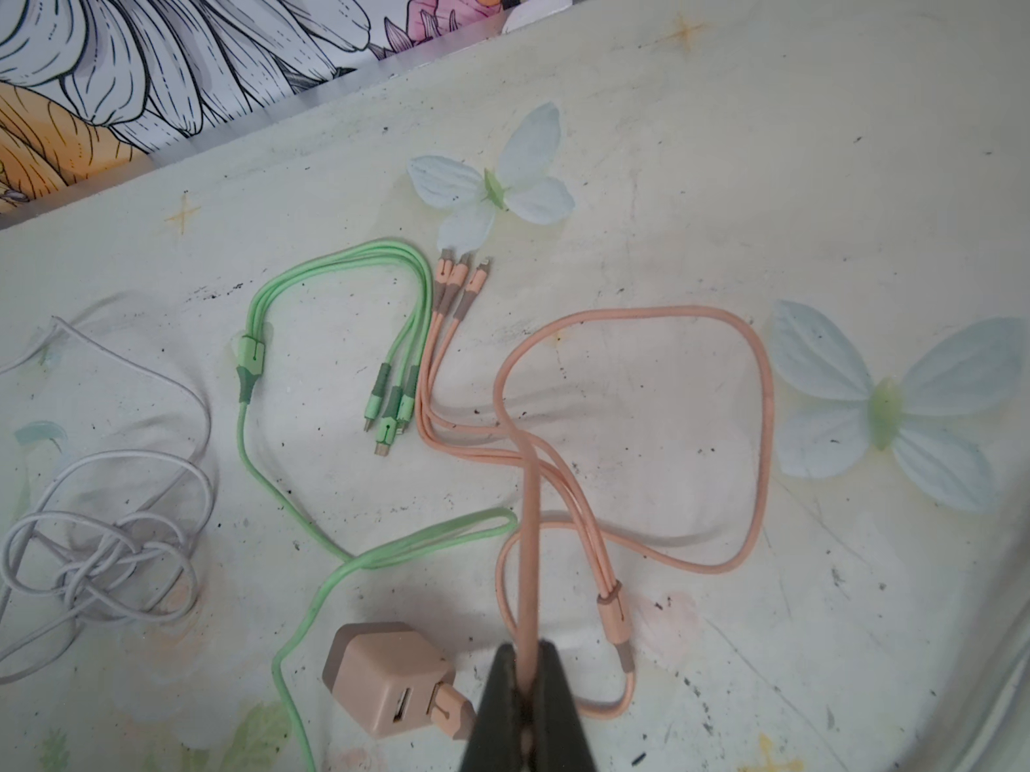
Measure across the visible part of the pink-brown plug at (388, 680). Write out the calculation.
Real size ≈ 5.8 cm
Edges: (323, 679), (454, 682)
Apparent size = sqrt((454 - 323)^2 + (682 - 679)^2) = 131 px
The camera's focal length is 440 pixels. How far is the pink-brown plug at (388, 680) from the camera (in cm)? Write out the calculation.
Depth = focal length * real size / apparent size = 440 * 5.8 / 131 = 19.5 cm
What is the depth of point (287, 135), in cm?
33.3
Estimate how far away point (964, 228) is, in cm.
21.3
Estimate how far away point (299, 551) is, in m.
0.26
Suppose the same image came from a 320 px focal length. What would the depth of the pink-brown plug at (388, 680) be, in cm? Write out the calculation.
Depth = focal length * real size / apparent size = 320 * 5.8 / 131 = 14.2 cm
